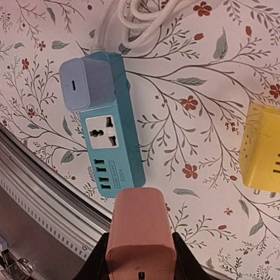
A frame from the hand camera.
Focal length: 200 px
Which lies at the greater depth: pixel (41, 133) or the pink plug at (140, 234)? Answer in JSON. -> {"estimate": "pixel (41, 133)"}
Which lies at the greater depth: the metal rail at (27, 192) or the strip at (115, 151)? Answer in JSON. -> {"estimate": "metal rail"}
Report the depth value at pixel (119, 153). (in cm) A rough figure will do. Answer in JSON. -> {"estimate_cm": 20}
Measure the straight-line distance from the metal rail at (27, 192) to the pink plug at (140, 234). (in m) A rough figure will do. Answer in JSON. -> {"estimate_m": 0.36}
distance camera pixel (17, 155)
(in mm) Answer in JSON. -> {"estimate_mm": 327}
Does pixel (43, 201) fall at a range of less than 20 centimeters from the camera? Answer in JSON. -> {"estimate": false}
